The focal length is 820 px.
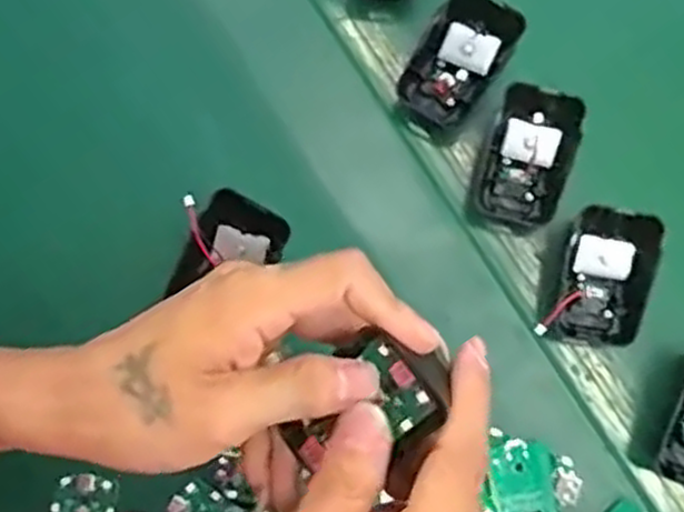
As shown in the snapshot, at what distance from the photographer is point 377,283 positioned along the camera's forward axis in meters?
0.283

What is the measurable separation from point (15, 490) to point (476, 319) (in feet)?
0.824

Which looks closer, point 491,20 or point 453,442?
point 453,442

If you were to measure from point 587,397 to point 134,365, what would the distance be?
254 mm

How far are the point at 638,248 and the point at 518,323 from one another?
0.071 metres

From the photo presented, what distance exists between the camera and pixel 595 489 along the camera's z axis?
41.2cm

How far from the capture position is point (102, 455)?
278mm

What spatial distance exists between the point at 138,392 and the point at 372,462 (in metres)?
0.084

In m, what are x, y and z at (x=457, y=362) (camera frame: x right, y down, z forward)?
(0.041, 0.038, 0.293)

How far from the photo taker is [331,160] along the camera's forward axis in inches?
17.82

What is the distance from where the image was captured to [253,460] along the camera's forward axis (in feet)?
1.051

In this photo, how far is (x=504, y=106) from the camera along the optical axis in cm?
41.9

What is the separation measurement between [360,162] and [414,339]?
0.591 ft

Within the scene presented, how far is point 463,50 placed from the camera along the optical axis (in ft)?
1.423

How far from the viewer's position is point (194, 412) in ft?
0.901

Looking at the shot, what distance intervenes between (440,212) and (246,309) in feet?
0.600

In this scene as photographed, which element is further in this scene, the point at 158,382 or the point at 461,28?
the point at 461,28

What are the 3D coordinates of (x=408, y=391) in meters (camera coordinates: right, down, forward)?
(0.023, 0.047, 0.287)

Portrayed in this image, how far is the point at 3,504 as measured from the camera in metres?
0.410

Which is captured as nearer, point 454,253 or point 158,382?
point 158,382

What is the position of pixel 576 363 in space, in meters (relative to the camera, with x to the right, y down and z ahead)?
(0.123, 0.057, 0.434)
